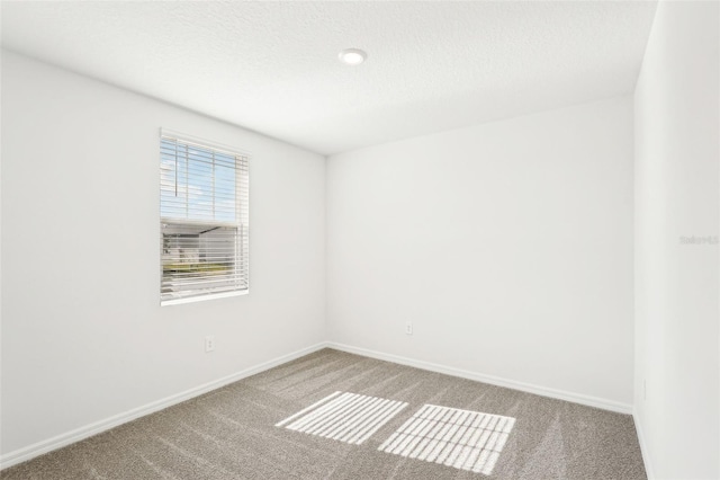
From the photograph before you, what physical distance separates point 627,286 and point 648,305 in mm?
721

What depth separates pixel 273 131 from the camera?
3.53 metres

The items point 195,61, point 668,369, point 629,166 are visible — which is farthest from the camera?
point 629,166

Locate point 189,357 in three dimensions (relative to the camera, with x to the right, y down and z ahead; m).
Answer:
(-1.38, 0.95, 2.99)

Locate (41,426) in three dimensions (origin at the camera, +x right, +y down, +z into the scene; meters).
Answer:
(-1.88, 1.10, 2.18)

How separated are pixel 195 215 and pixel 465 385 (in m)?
2.71

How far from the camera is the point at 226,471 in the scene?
2020mm

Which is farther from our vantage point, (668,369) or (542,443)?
(542,443)

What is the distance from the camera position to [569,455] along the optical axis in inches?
84.3

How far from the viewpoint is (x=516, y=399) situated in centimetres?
291

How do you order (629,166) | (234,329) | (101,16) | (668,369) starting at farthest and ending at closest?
(234,329) → (629,166) → (101,16) → (668,369)

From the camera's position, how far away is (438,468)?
2035mm

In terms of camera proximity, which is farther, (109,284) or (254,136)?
(254,136)

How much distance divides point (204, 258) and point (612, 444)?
10.6 ft

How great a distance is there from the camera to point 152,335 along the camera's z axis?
2744 mm

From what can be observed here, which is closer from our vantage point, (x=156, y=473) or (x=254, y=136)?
(x=156, y=473)

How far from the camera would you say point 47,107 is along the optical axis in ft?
7.35

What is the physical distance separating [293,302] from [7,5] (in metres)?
3.01

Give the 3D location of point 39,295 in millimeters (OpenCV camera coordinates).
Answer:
(-1896, 330, 2191)

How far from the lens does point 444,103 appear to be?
284cm

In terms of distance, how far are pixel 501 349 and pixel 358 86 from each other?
2448 millimetres

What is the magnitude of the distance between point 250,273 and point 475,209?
7.15ft

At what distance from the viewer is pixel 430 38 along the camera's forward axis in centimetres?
196
